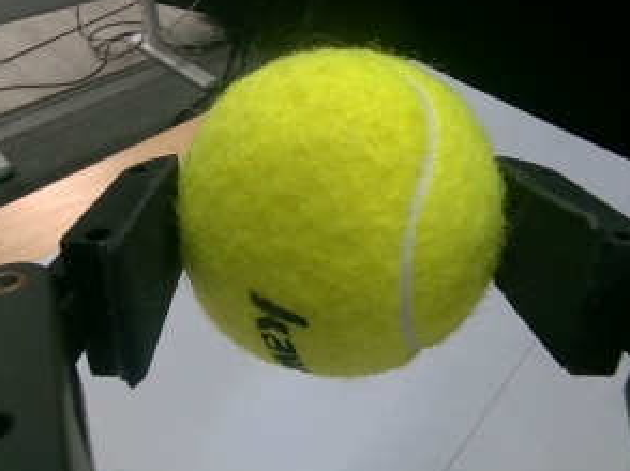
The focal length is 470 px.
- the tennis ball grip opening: 66 mm
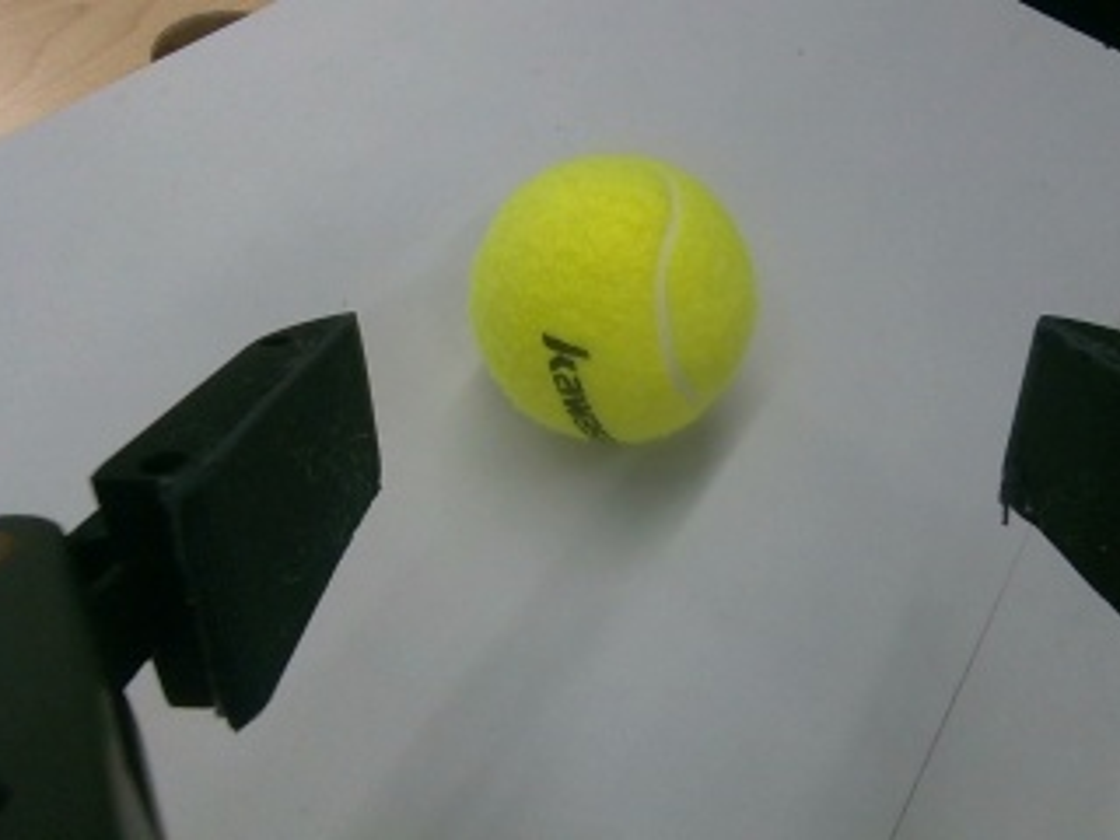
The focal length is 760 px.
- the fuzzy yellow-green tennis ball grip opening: 62 mm
